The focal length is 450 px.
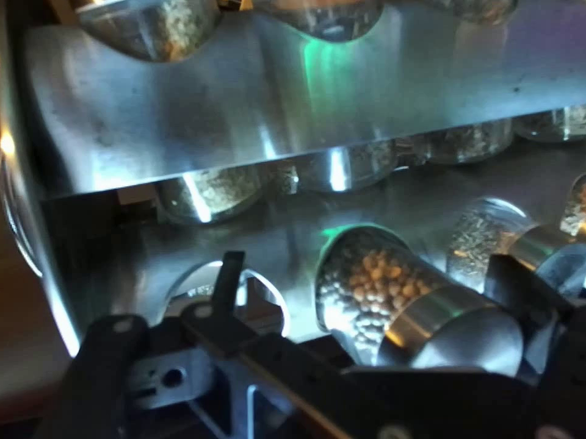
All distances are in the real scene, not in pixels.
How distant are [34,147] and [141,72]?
0.128 feet

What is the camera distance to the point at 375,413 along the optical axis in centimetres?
7.3

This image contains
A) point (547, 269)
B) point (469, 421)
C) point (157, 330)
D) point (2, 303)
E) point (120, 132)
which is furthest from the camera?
point (2, 303)

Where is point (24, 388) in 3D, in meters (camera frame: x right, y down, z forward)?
(-0.318, 0.201, 0.522)

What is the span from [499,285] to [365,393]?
0.311 ft

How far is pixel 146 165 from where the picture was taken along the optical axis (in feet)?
0.464

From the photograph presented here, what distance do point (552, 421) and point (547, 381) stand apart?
0.50 inches

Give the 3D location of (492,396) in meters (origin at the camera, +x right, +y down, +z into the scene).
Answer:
(0.039, 0.035, 0.089)

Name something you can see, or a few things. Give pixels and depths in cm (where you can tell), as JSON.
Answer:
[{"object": "rack panel", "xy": [191, 103], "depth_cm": 14.5}, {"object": "spice bottle", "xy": [374, 278]}]

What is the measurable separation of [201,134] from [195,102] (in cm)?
1.0

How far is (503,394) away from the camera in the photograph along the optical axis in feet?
0.292

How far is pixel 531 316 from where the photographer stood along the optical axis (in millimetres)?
134

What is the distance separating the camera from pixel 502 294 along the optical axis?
0.152 meters

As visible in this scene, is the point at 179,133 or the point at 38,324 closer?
the point at 179,133

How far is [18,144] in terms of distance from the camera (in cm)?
11.1

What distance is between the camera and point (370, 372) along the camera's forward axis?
0.095m

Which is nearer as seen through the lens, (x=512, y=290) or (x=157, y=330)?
(x=157, y=330)

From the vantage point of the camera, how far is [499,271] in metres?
0.153
